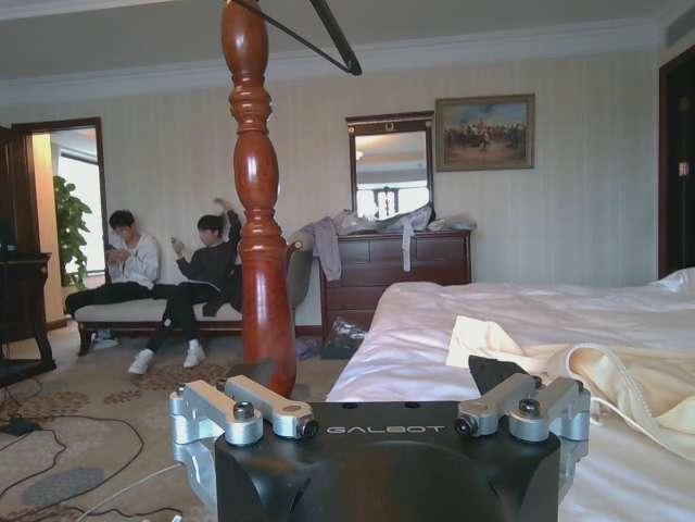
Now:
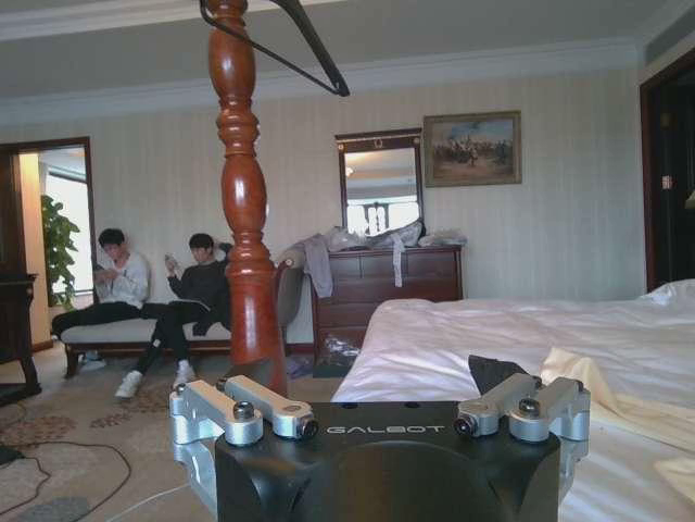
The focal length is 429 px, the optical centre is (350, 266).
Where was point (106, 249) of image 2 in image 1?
[118, 230]
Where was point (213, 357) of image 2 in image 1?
[222, 337]
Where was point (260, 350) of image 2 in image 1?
[271, 326]
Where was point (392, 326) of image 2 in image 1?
[400, 308]
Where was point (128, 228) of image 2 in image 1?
[138, 210]
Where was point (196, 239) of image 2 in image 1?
[204, 221]
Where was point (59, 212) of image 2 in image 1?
[71, 193]
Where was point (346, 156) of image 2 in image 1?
[357, 139]
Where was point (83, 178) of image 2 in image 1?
[94, 160]
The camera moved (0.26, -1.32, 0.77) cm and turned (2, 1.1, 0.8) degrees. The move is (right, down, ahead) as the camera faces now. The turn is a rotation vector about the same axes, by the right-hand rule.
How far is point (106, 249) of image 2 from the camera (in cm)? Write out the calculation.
Match in image 1: (118, 230)
Lens distortion: small
Without the rotation = (118, 230) rotated by (-2, -1.1, -0.8) degrees = (107, 248)
Parallax in x = 107 - 106 = 1 px, too small to triangulate
Estimated depth ≈ 365.6 cm
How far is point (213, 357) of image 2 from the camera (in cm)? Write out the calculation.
Match in image 1: (222, 337)
Lens distortion: small
Without the rotation = (222, 337) rotated by (-2, -1.1, -0.8) degrees = (213, 355)
Parallax in y = 355 - 357 = -2 px, too small to triangulate
Estimated depth ≈ 360.8 cm
